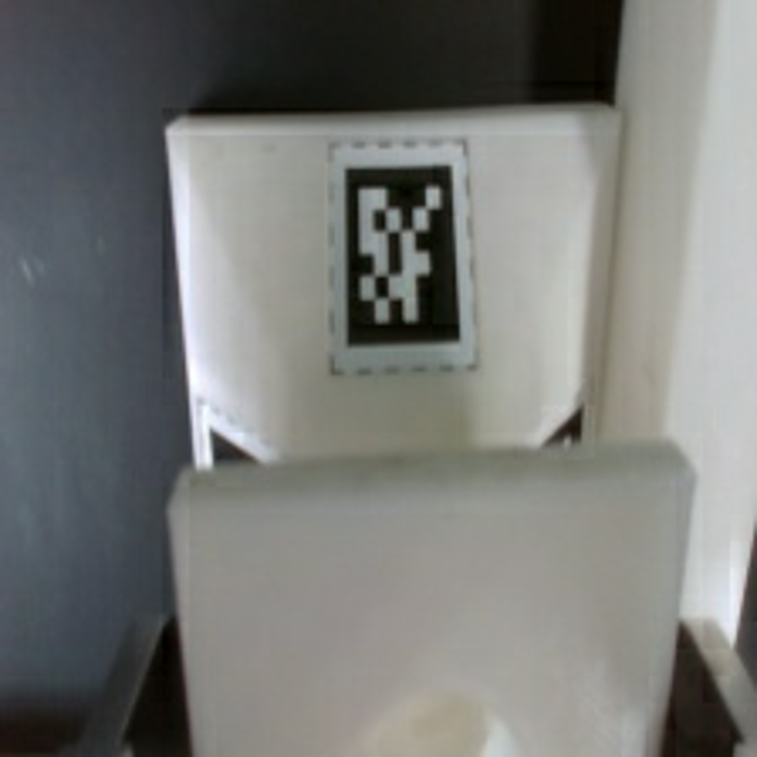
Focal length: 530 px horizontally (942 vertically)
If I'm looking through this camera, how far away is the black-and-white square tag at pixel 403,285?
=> 0.106 meters
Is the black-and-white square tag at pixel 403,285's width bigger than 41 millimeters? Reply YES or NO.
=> NO
